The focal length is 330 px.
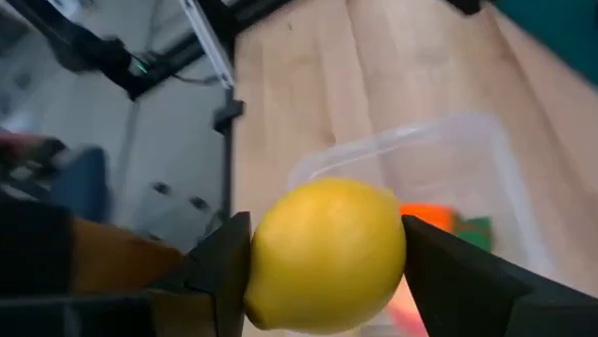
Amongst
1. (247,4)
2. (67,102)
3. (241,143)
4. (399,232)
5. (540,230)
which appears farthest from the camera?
(67,102)

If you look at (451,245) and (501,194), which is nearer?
(451,245)

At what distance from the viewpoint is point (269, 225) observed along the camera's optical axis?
0.307 ft

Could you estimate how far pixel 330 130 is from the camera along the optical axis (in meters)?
0.38

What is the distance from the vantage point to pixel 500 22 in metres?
0.32

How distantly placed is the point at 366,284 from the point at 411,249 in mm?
19

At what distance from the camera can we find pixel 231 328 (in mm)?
73

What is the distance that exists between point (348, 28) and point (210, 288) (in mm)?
427

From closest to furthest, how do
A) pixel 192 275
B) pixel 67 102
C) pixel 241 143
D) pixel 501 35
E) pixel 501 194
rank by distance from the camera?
pixel 192 275, pixel 501 194, pixel 501 35, pixel 241 143, pixel 67 102

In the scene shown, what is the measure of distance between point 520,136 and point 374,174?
4.93 inches

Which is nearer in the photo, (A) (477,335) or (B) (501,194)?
(A) (477,335)

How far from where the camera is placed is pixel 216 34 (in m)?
0.55

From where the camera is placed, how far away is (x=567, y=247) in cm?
22.9

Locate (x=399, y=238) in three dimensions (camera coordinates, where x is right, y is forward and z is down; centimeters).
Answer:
(2.9, 9.5, 2.0)

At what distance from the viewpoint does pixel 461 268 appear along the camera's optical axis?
0.246ft

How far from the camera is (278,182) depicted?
395 mm

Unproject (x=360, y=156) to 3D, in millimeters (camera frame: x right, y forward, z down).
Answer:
(64, 345, -12)

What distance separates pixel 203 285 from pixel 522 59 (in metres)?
0.34

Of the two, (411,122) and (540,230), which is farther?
(411,122)

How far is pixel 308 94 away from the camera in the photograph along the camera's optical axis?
42.2cm

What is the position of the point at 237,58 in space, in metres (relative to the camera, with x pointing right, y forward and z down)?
(-0.102, 0.545, -0.180)

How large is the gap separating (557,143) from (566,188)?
0.04 meters

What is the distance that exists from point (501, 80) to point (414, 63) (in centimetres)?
8.7
